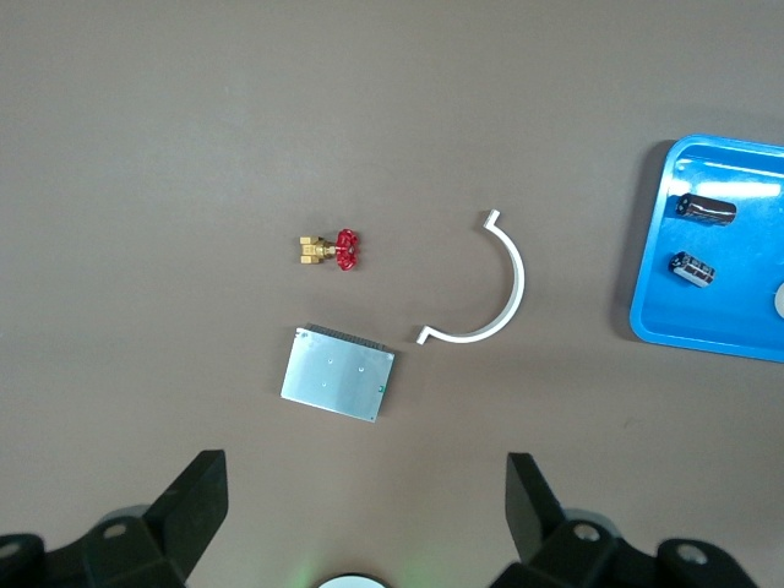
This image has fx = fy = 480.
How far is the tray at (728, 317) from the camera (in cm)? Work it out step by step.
Real span ≈ 26.5 cm
Edge pixels: (704, 350), (735, 140)
Span in pixels = √((735 − 704)² + (350 − 140)²) = 212 px
Distance = focal length × real span / span in pixels = 480 × 26.5 / 212 = 60.0 cm
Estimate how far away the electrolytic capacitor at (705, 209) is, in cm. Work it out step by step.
Real span ≈ 7.0 cm
Edge pixels: (678, 203), (735, 216)
Span in pixels = √((735 − 678)² + (216 − 203)²) = 58 px
Distance = focal length × real span / span in pixels = 480 × 7.0 / 58 = 57.9 cm
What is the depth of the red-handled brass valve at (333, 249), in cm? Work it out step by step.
Real span ≈ 7.2 cm
Edge pixels: (301, 249), (358, 249)
Span in pixels = 358 − 301 = 57 px
Distance = focal length × real span / span in pixels = 480 × 7.2 / 57 = 60.6 cm
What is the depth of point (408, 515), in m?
0.692
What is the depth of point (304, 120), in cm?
60.5
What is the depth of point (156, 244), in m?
0.633
